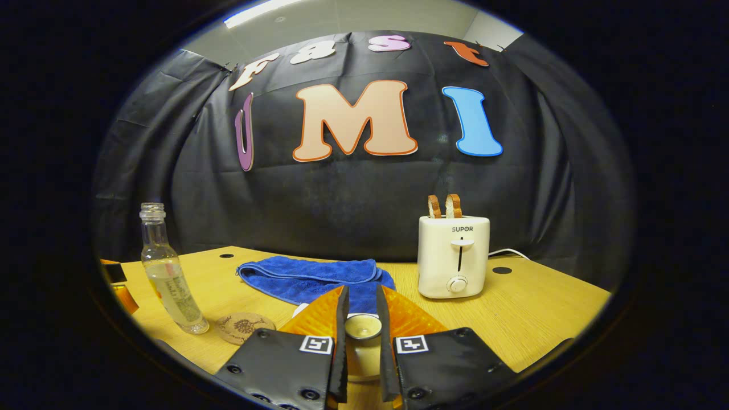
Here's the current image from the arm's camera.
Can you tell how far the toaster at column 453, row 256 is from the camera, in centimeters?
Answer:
around 28.3 cm
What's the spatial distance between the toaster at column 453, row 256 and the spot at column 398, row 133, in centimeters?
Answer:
around 42.7 cm
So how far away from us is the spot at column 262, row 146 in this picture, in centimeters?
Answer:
around 56.2 cm
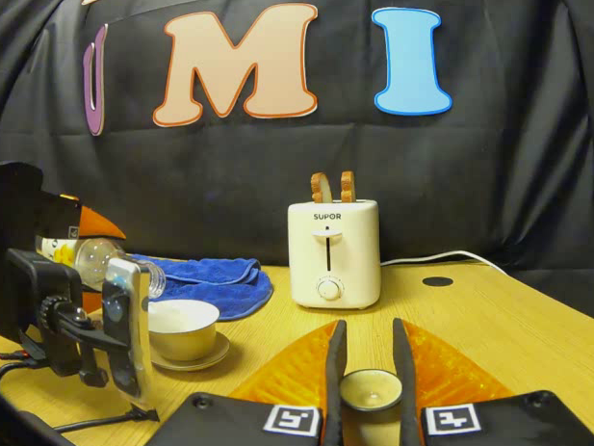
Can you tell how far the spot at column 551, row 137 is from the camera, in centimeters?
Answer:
around 48.2 cm
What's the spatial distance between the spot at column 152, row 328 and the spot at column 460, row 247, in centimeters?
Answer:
around 63.1 cm
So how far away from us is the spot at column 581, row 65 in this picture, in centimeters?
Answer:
around 38.9 cm
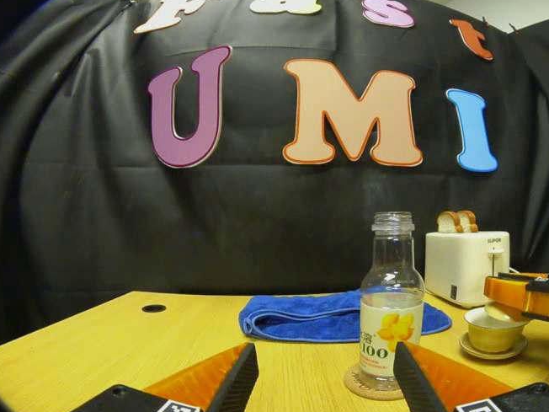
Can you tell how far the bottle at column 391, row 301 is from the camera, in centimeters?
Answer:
around 19.2 cm
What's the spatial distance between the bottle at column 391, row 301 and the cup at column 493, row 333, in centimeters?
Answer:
around 15.8 cm
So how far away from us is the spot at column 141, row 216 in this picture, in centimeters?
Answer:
around 61.2 cm
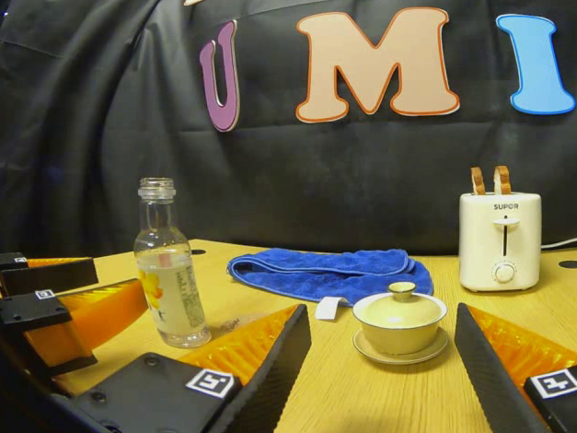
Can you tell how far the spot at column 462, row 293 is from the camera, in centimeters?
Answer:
around 40.7 cm
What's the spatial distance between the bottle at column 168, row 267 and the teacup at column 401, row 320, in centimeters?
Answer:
around 22.9 cm
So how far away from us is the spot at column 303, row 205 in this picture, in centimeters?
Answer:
around 75.7 cm
